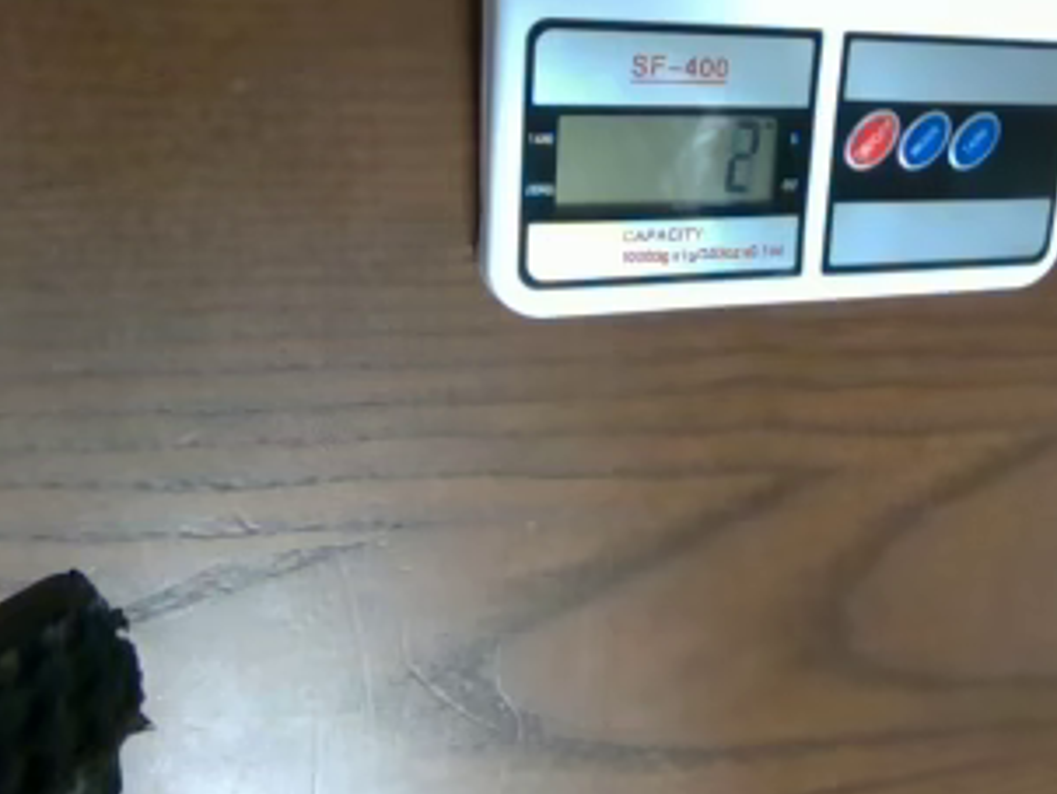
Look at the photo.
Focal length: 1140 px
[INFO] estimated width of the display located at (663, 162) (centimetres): 2
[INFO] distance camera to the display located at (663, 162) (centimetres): 24
